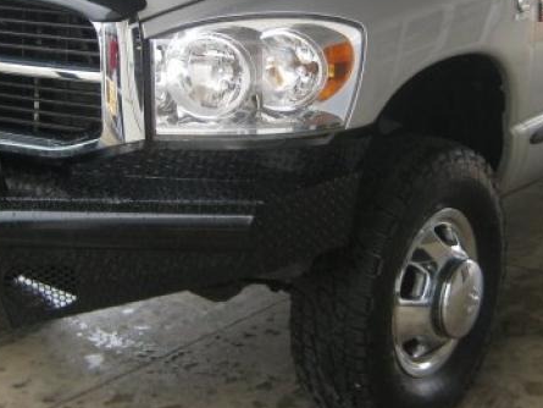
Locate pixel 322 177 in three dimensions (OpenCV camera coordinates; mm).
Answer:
(119, -61, 3049)

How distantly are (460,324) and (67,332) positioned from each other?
1396 mm

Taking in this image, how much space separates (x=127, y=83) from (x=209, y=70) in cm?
19

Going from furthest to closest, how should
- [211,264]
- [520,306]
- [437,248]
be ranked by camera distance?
[520,306], [437,248], [211,264]

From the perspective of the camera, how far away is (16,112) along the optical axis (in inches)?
124

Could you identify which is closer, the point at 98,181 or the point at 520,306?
the point at 98,181

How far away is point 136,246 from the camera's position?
9.59 feet

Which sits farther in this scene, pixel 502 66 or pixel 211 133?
pixel 502 66

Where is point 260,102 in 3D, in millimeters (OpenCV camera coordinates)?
(-25, -233, 3003)

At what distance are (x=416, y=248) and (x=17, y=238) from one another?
3.58ft

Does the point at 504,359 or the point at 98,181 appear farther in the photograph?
the point at 504,359

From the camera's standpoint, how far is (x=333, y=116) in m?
3.05

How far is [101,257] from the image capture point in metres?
2.94

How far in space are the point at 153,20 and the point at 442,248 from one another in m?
1.08

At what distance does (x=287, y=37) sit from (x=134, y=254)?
0.60 m

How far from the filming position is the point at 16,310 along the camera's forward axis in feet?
9.92

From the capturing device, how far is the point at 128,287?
300cm

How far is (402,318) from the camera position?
11.4 feet

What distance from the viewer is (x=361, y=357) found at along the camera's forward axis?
129 inches

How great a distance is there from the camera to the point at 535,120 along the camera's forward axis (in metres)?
3.92

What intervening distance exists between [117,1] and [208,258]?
1.98ft

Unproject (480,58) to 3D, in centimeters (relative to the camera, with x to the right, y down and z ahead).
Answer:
(58, -40, 361)

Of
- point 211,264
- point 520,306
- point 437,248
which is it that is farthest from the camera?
point 520,306
